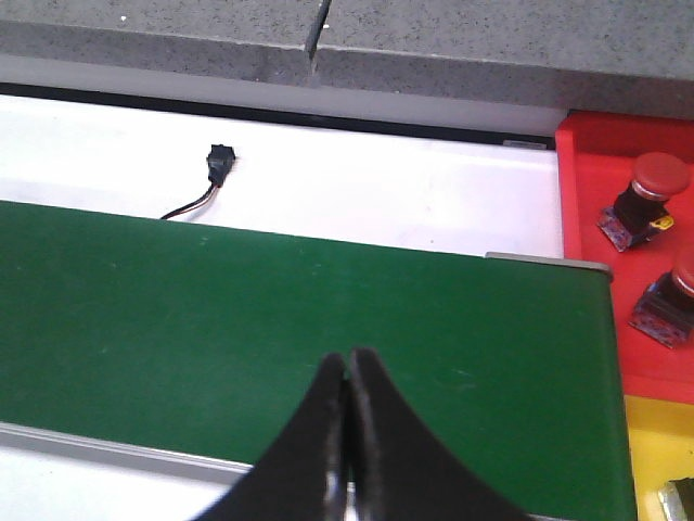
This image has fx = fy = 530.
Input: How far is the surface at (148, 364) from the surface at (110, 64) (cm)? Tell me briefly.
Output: Straight line: 30.9 centimetres.
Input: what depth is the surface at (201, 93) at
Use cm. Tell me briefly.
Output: Around 52.1 centimetres.
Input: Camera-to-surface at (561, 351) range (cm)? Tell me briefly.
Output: Depth: 31.0 centimetres.
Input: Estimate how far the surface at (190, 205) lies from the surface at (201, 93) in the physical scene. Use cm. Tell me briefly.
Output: About 13.1 centimetres apart.
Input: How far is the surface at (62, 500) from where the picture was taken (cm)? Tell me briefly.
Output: Depth: 33.5 centimetres.
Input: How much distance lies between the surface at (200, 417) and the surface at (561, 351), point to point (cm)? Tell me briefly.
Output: 20.7 centimetres
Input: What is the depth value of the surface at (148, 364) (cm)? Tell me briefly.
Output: 31.3 centimetres from the camera.
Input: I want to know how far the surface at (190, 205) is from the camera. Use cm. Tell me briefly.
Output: About 45.6 centimetres from the camera.
